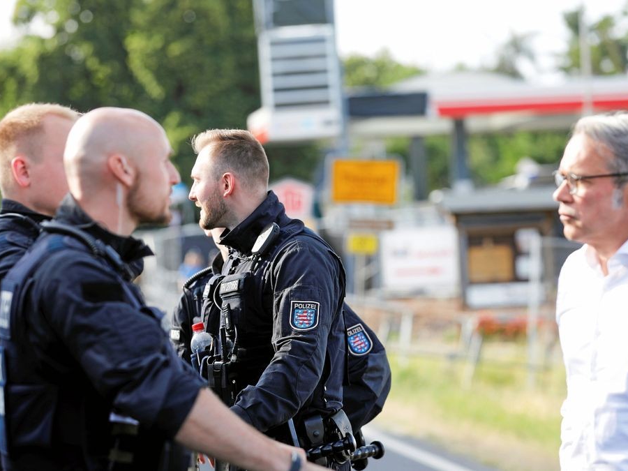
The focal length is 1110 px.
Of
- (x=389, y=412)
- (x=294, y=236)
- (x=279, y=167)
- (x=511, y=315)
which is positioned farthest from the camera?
(x=279, y=167)

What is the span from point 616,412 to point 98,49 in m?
40.6

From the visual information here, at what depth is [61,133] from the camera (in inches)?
149

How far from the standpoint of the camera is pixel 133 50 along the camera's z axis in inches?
1617

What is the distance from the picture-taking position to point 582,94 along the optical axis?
32131mm

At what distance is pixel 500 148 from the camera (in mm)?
77276

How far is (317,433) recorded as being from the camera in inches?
169

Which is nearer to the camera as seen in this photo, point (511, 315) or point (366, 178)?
point (366, 178)

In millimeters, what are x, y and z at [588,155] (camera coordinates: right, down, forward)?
(902, -261, 3667)

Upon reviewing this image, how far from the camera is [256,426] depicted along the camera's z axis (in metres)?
3.93

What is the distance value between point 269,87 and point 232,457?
79.7 ft

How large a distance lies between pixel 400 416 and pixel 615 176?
9.76 metres

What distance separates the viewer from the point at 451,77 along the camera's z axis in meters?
45.9

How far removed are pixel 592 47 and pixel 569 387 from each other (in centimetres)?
6927

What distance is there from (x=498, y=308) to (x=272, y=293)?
69.1 feet

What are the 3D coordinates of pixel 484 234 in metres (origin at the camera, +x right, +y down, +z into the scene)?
(3.78, -0.02, 24.69)

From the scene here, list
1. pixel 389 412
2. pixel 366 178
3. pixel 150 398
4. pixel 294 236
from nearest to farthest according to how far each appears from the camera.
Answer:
pixel 150 398 < pixel 294 236 < pixel 389 412 < pixel 366 178

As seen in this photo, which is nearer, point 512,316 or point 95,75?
point 512,316

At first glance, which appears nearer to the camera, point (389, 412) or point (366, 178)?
point (389, 412)

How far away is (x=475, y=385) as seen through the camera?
15549 mm

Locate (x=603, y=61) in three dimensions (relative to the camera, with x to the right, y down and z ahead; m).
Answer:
(17.99, -10.85, 69.44)

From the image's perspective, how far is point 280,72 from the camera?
86.0 feet

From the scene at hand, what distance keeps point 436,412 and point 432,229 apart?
12909mm
